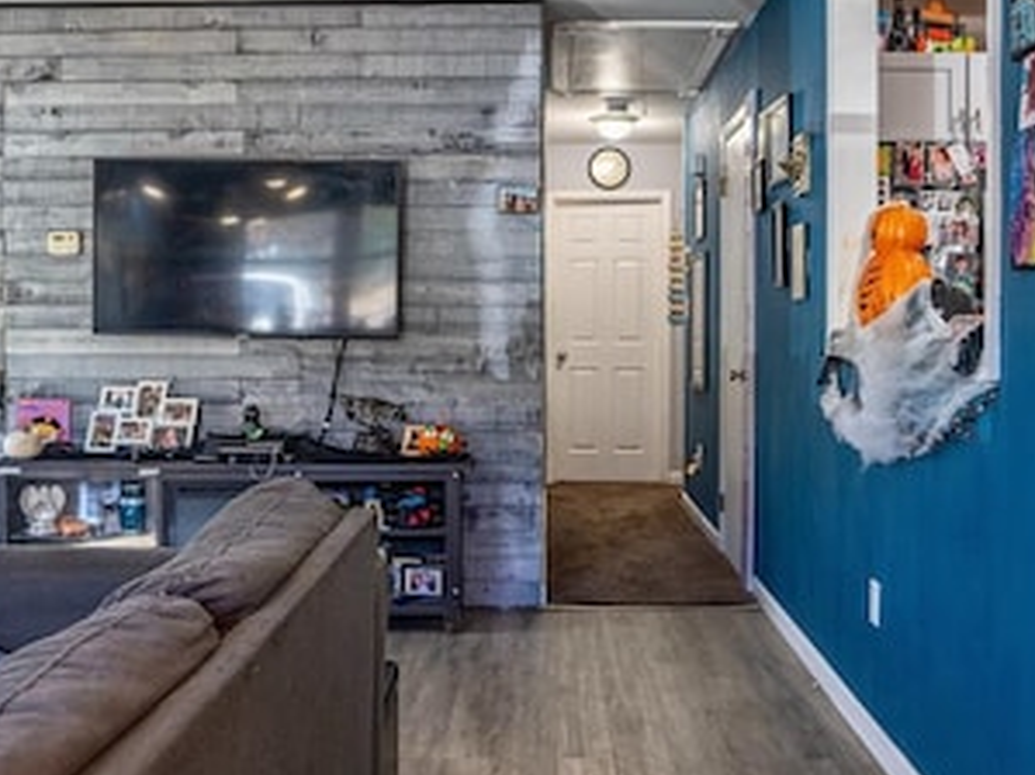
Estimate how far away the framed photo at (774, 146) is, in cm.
402.5
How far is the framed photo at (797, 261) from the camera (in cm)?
367.4
